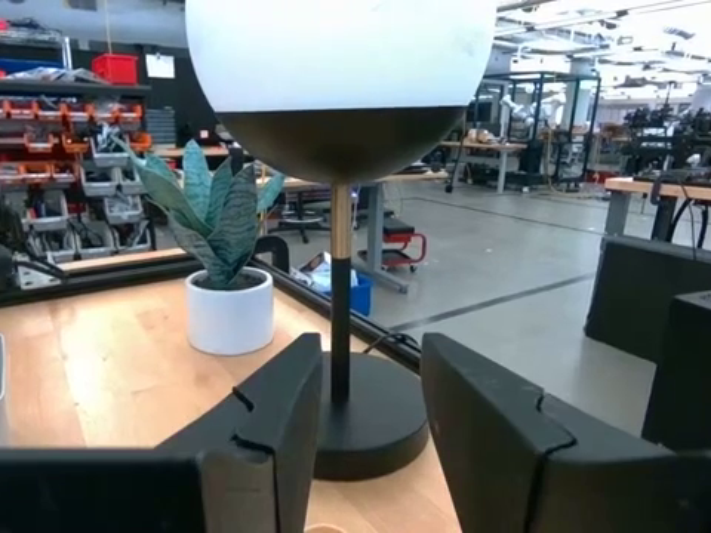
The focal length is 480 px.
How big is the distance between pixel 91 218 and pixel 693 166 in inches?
112.36

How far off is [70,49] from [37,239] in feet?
7.628

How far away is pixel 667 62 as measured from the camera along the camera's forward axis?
5.168 meters

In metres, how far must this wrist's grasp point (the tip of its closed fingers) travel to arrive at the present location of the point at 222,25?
0.221

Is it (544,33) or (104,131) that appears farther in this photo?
(544,33)

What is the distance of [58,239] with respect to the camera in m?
1.998

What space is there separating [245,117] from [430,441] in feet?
0.907

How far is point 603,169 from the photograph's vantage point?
18.105ft

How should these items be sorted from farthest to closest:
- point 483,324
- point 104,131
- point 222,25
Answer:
point 483,324 > point 104,131 > point 222,25

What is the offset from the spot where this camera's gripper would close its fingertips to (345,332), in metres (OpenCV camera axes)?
(-0.011, 0.034, 0.273)

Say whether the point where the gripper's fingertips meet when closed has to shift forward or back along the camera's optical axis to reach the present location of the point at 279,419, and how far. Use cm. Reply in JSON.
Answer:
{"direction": "back", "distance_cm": 4.5}

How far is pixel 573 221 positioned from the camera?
5.189 meters

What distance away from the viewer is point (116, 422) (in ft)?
1.261

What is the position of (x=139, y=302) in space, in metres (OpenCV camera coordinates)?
(-0.295, 0.050, 0.633)

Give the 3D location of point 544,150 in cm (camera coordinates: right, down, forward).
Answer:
(217.5, -134.6, 569.5)

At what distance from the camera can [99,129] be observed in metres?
1.965

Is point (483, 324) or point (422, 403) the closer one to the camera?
point (422, 403)

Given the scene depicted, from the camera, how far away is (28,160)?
1894 millimetres

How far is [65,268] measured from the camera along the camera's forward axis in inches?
27.89

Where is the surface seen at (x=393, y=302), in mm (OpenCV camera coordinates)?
(222, 220, 2921)

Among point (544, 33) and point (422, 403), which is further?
point (544, 33)

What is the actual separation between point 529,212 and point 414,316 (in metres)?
3.212

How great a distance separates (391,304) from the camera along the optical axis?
292.0 centimetres

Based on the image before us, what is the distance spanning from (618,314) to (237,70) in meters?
2.578

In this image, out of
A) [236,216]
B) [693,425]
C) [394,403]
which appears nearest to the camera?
[394,403]

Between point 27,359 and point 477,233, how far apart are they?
4437 mm

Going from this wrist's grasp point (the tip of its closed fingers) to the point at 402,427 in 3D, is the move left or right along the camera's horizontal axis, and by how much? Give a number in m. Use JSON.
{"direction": "right", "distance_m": 0.032}
